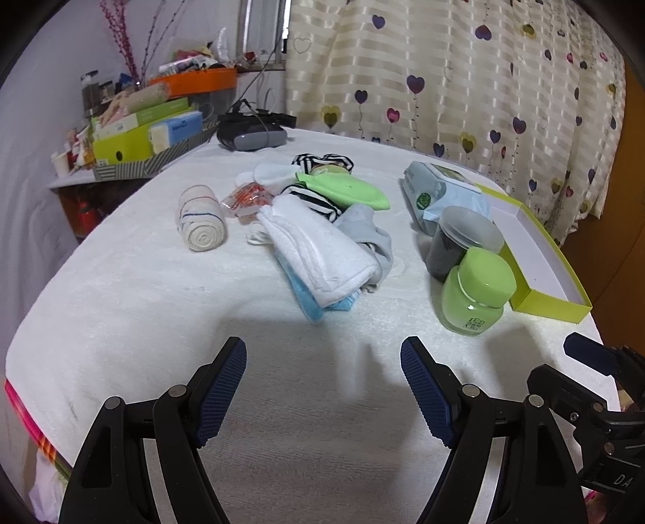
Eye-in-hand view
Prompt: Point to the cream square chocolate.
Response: There isn't a cream square chocolate in this view.

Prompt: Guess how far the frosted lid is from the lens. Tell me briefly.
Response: Depth: 18.7 cm.

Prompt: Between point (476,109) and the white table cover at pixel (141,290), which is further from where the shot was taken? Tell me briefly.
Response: I'd go with point (476,109).

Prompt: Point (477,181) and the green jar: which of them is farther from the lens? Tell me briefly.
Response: That's point (477,181).

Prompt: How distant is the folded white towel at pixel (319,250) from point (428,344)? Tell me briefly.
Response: Roughly 11.0 cm.

